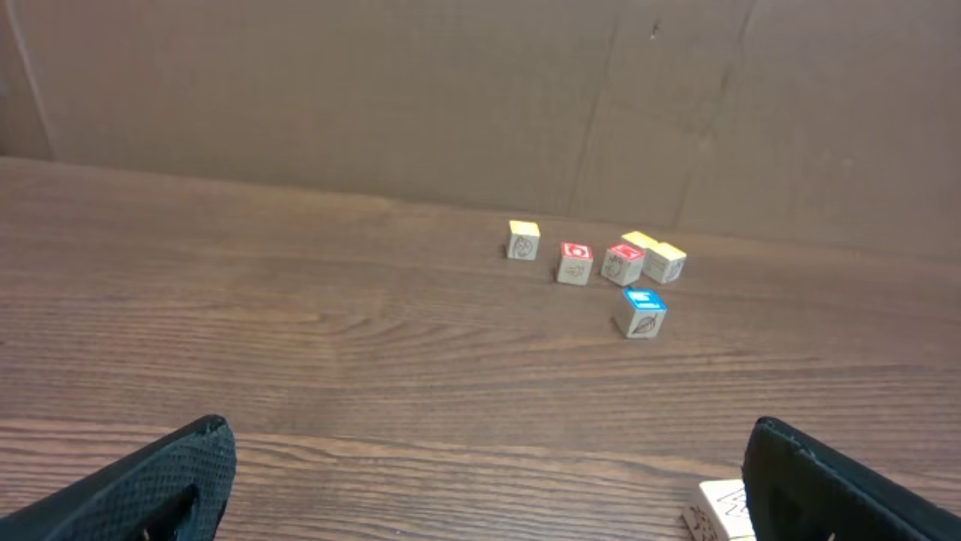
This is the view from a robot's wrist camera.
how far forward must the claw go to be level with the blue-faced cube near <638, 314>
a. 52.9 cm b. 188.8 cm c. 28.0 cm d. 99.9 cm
c
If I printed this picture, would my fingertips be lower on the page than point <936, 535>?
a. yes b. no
b
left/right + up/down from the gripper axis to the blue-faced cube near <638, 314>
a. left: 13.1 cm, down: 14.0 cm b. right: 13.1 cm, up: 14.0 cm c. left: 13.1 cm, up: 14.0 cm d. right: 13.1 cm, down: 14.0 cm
d
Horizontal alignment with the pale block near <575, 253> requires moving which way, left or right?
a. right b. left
a
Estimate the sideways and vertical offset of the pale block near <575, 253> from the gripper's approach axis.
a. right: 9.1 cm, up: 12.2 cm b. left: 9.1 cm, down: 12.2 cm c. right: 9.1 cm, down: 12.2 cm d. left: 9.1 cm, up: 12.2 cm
c
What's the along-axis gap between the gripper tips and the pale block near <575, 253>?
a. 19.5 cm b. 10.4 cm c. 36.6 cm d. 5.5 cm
c
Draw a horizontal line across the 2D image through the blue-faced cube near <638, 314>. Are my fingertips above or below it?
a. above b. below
b
